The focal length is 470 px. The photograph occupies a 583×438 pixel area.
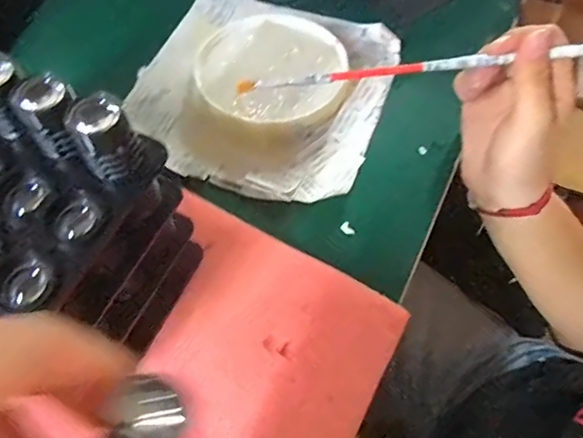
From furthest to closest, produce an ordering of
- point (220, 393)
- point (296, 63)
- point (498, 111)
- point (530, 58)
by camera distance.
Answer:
point (296, 63) → point (498, 111) → point (530, 58) → point (220, 393)

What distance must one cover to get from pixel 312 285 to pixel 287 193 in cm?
7.5

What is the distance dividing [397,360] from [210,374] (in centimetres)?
36.1

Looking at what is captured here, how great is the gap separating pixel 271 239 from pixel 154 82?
17.8 cm

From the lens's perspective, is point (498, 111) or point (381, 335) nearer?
point (381, 335)

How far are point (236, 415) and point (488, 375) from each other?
1.335ft

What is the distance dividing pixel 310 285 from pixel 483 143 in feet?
0.544

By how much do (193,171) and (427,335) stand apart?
376 mm

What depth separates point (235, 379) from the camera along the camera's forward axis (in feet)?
0.861

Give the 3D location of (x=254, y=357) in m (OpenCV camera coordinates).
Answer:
(-0.022, 0.080, 0.270)

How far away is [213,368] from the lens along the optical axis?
26.4 cm

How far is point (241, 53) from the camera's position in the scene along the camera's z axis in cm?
38.3

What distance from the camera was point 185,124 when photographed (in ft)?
1.204

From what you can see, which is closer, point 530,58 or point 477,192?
point 530,58

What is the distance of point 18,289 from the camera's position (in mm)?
184

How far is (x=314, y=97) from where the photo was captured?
37.0cm

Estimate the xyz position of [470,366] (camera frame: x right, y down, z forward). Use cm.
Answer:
(21.1, 17.4, 56.1)

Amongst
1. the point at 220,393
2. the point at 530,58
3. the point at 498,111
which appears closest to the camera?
the point at 220,393

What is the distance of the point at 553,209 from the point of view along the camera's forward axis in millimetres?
351

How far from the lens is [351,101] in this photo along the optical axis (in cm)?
38.5

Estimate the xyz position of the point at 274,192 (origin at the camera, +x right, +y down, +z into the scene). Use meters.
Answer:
(-0.012, -0.018, 0.333)

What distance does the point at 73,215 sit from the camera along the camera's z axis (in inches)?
7.87
